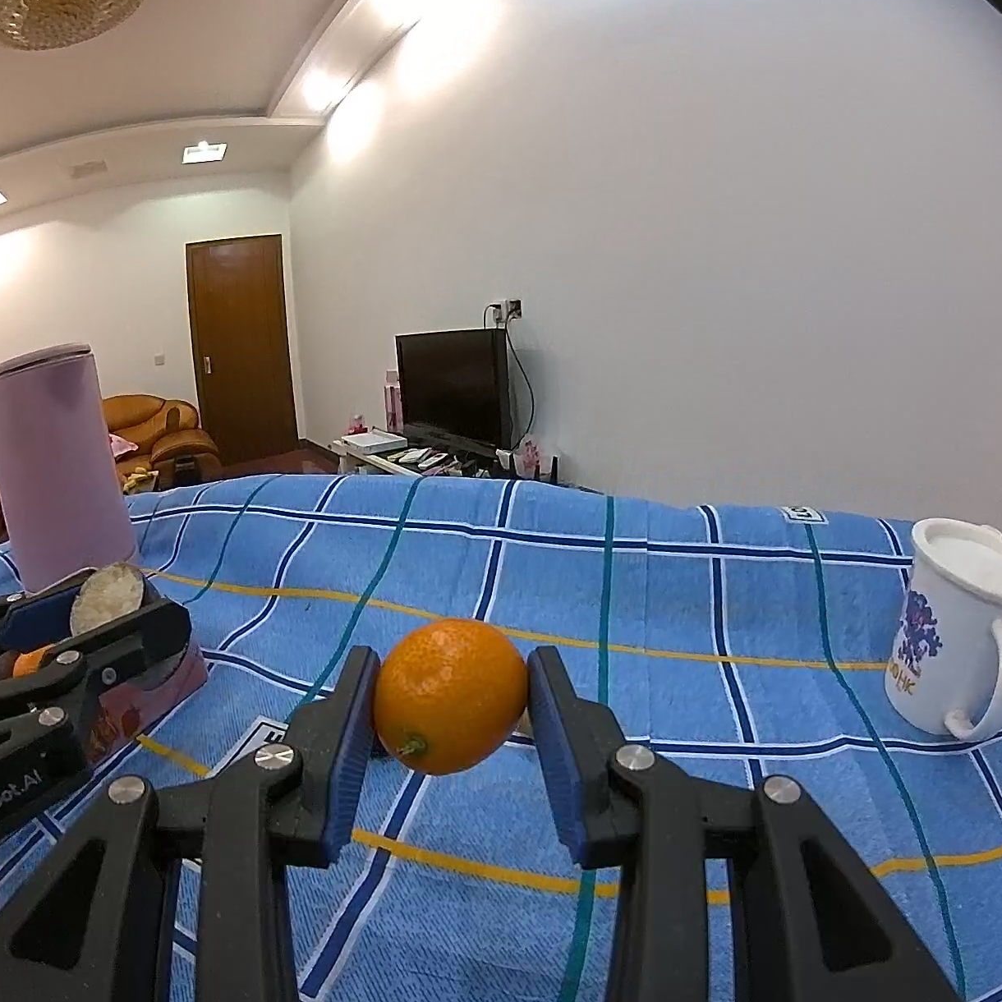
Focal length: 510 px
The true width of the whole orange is 4cm.
